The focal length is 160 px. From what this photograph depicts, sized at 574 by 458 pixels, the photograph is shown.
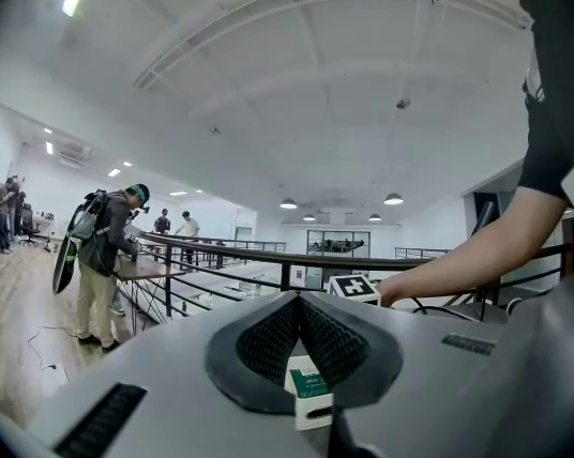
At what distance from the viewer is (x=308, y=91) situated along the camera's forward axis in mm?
2213

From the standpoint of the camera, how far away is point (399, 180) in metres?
4.63

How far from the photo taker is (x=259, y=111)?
2790 millimetres

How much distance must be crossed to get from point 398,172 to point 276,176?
407.0cm

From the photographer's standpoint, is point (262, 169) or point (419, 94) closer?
point (419, 94)

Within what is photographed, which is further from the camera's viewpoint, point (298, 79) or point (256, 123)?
point (256, 123)

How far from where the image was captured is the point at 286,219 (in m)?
7.59

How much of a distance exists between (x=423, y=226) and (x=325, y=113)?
4764 millimetres

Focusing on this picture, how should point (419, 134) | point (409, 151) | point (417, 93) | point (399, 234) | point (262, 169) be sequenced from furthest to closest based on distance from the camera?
1. point (399, 234)
2. point (262, 169)
3. point (409, 151)
4. point (419, 134)
5. point (417, 93)

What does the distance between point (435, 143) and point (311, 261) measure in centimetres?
441.8

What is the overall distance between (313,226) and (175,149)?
5.85 meters

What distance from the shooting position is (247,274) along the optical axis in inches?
224.35

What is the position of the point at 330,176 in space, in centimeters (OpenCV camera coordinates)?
(142.3, -174.7, 502.1)

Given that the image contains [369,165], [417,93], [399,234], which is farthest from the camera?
[399,234]

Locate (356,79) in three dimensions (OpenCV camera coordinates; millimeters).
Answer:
(1062, -2356, 1806)

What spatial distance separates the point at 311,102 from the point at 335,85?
578 mm

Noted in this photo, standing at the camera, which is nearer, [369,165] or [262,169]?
[369,165]

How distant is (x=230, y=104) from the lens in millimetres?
2564

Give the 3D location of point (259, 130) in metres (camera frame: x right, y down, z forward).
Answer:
(-0.667, -2.285, 3.342)

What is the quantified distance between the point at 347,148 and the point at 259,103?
7.709 feet

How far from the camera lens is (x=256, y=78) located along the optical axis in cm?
200.4

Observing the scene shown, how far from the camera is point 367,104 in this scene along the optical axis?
2.24 meters

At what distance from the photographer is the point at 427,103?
178.4 cm
